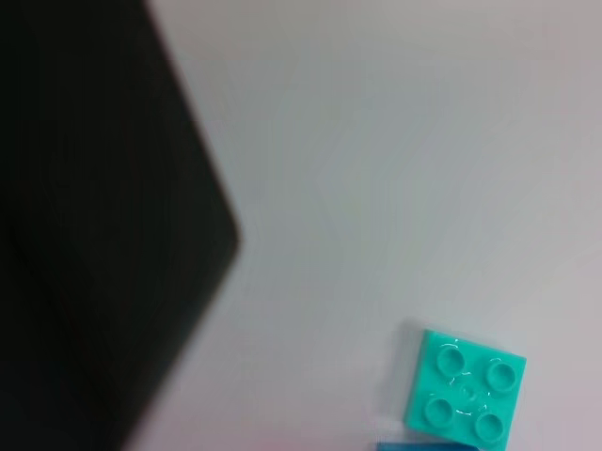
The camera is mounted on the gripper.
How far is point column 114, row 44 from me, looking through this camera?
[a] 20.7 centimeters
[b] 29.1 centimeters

[a] 20.7 centimeters

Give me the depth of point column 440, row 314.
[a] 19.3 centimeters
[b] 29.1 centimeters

[a] 19.3 centimeters

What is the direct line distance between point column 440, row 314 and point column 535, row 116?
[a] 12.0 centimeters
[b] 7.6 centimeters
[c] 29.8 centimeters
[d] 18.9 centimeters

[b] 7.6 centimeters

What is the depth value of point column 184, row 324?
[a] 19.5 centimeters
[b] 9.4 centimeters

[a] 19.5 centimeters

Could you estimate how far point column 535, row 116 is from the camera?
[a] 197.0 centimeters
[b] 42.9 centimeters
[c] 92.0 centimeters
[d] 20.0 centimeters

[d] 20.0 centimeters

